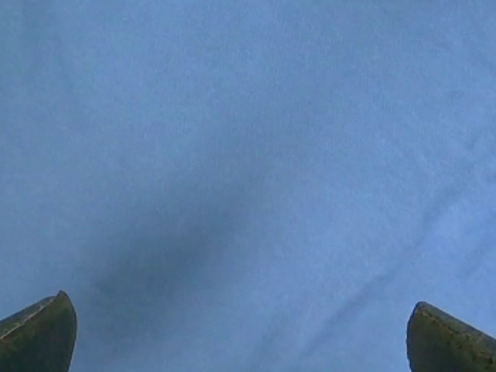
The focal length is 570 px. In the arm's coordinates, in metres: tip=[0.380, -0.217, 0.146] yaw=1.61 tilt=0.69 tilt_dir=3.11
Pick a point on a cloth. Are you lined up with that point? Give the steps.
Cloth: at (230, 122)
Spot straight below the gripper: (227, 234)
Offset right in the image ≈ 0.001 m
Offset up in the image ≈ 0.052 m
Image right, in the arm's axes = (cos(yaw), sin(yaw)) = (cos(1.61), sin(1.61)) = (-0.039, 0.999)
Image up, in the arm's axes = (-sin(yaw), cos(yaw)) = (-0.999, -0.039)
Move = offset right × image right + offset up × image up = 0.001 × (-0.039, 0.999) + 0.052 × (-0.999, -0.039) = (-0.052, -0.001) m
New position = tip + move = (0.380, -0.217) + (-0.052, -0.001) = (0.328, -0.218) m
Distance to move = √((-0.052)² + (-0.001)²) = 0.052 m
Lined up (within 0.02 m)? 0.052 ≥ 0.02, so no
